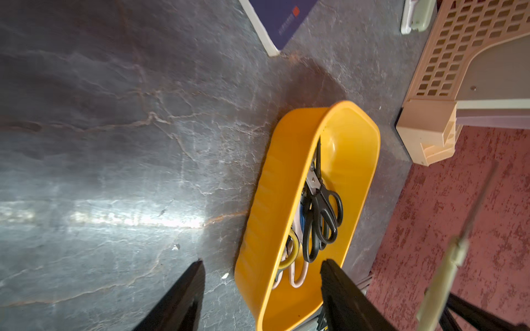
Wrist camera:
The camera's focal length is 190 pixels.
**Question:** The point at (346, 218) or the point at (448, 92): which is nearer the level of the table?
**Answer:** the point at (346, 218)

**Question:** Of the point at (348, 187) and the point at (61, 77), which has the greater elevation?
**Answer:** the point at (348, 187)

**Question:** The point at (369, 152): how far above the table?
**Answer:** approx. 56 millimeters

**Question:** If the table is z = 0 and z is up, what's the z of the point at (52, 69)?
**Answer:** approx. 0 millimeters

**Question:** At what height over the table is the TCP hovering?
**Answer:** approx. 98 millimeters

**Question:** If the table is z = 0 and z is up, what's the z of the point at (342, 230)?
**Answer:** approx. 52 millimeters

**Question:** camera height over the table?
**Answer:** approx. 154 millimeters

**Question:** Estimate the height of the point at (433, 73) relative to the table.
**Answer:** approx. 39 millimeters

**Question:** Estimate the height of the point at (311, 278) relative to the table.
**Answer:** approx. 39 millimeters

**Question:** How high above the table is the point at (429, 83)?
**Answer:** approx. 38 millimeters

